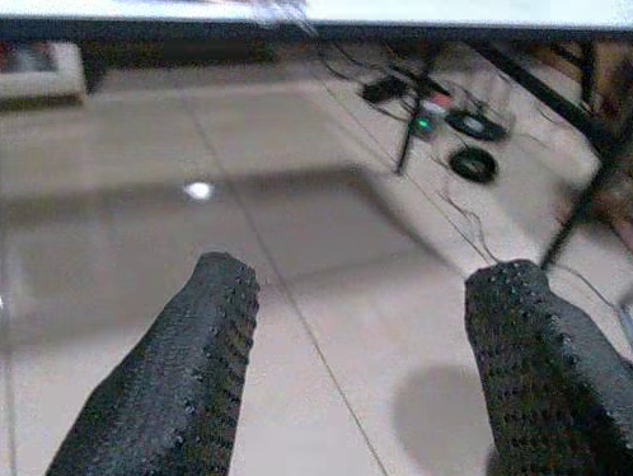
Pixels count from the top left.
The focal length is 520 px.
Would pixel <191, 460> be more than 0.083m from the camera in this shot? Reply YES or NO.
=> NO
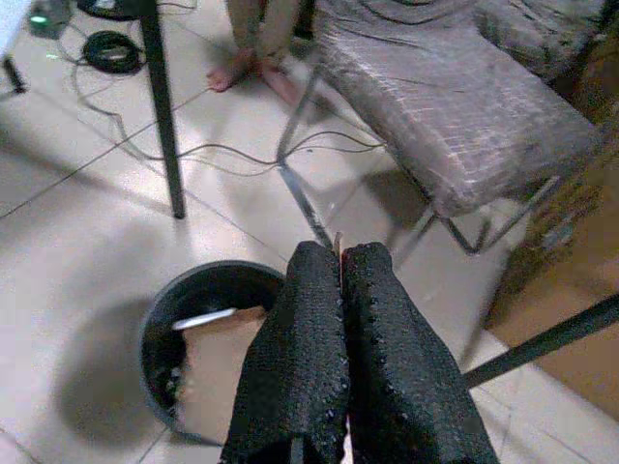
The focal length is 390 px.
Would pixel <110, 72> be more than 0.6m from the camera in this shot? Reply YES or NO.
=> YES
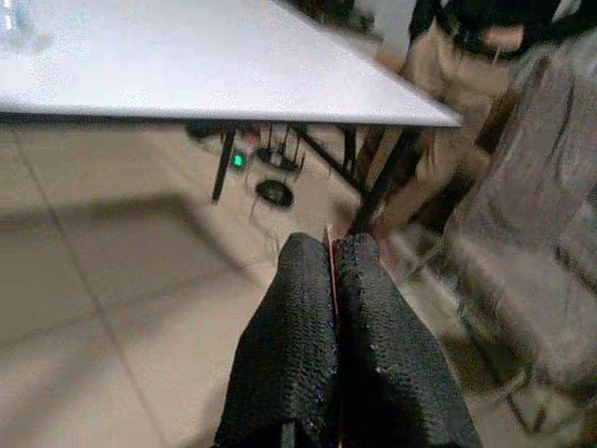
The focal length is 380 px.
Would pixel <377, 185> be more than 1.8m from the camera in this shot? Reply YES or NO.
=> NO
